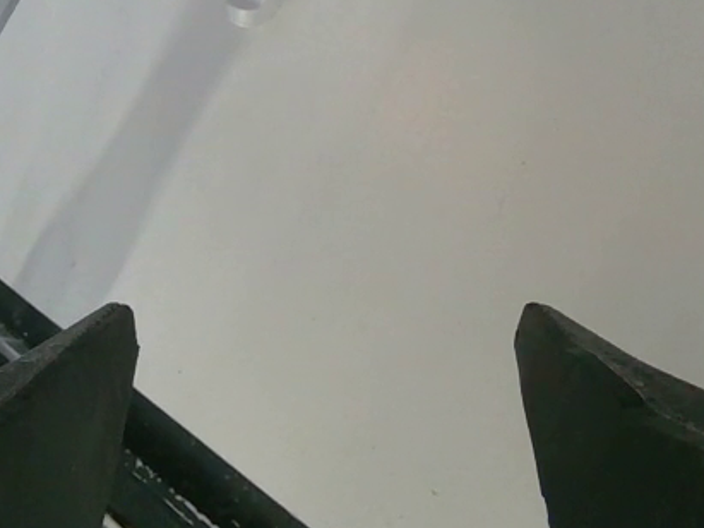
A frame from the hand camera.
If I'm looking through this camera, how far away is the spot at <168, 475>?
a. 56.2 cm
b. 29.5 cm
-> a.
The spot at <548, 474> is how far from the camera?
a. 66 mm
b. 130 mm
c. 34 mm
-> b.
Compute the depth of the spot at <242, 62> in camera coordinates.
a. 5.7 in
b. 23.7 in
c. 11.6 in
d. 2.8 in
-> b.
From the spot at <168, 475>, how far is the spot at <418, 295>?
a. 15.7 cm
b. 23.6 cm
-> b.
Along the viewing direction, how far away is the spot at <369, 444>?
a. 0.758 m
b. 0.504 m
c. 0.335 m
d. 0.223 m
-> b.
